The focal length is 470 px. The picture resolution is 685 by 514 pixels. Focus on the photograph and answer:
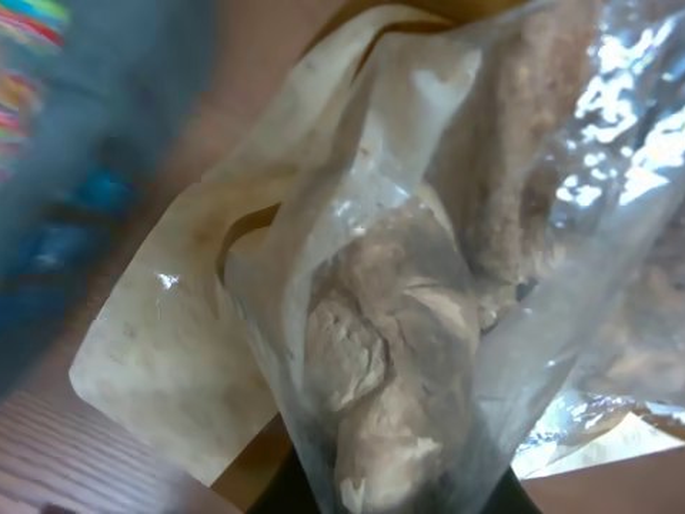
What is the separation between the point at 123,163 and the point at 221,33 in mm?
149

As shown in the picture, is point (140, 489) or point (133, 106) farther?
point (140, 489)

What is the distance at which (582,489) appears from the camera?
484 millimetres

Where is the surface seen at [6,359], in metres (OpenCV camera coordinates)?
(-0.262, 0.080, 0.386)

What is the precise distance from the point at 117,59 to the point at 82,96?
0.134 ft

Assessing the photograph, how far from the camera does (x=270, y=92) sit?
1.427 feet

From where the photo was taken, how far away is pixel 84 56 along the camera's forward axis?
0.38 m

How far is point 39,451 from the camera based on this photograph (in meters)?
0.40

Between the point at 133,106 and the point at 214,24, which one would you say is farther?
the point at 214,24

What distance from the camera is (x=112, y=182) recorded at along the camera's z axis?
0.39 meters

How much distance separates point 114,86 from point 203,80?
7.3cm

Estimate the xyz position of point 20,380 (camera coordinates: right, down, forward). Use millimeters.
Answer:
(-262, 101, 401)

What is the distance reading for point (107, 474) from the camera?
411mm

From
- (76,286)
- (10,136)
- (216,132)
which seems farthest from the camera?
(216,132)

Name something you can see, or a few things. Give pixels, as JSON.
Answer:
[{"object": "bag", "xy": [498, 243]}]

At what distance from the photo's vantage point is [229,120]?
42.9 centimetres

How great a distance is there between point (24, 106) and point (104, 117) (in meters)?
0.05

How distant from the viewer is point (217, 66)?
1.406 feet
